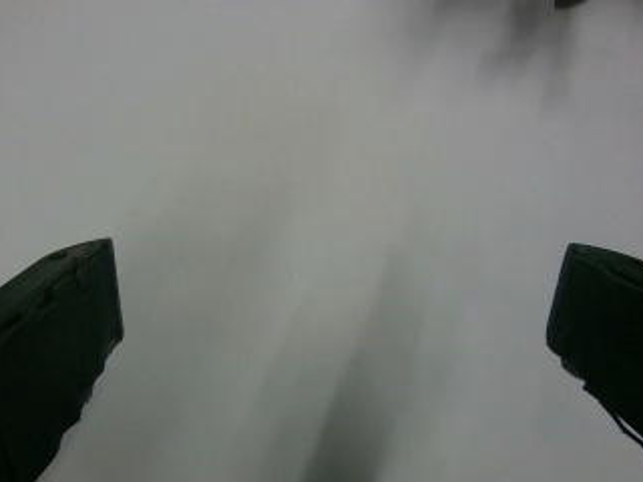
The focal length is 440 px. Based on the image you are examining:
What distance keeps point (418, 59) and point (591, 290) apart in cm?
19.1

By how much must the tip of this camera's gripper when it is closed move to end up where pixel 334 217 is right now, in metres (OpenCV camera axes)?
(0.002, -0.016, 0.073)

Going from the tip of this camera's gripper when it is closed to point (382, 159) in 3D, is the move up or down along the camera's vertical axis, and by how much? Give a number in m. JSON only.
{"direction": "up", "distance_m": 0.044}

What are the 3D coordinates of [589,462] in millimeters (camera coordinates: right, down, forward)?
(91, 76, 154)

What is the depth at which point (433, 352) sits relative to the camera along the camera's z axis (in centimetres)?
16.4

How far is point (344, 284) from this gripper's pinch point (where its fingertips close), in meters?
0.06

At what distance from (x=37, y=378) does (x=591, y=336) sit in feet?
0.31

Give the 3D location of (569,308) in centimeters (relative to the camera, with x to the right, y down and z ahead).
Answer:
(4.7, 1.3, 8.7)

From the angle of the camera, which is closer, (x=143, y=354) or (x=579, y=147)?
(x=143, y=354)

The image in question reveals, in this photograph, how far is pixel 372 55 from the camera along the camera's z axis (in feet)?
0.78

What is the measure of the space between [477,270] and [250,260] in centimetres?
9.3

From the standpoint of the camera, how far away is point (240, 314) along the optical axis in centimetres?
16.2

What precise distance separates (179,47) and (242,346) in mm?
162

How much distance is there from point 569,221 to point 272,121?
14.2 centimetres

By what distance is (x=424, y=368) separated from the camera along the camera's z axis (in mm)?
161

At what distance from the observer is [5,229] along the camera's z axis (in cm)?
16.5

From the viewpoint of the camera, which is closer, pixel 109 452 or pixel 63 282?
pixel 63 282

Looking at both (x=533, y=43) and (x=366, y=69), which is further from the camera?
(x=533, y=43)

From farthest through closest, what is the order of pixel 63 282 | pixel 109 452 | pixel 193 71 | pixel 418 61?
pixel 418 61 → pixel 193 71 → pixel 109 452 → pixel 63 282

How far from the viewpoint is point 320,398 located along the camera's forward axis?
0.498 ft

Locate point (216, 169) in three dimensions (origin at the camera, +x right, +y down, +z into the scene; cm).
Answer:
(-4.7, -3.2, 19.0)

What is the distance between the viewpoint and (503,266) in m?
0.18

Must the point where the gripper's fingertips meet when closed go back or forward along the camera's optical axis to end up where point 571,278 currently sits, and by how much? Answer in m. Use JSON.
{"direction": "back", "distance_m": 0.027}

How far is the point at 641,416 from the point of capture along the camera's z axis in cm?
7.3

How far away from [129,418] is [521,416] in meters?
0.14

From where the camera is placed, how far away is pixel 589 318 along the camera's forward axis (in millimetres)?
82

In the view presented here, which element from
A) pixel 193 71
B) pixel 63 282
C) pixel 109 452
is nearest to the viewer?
pixel 63 282
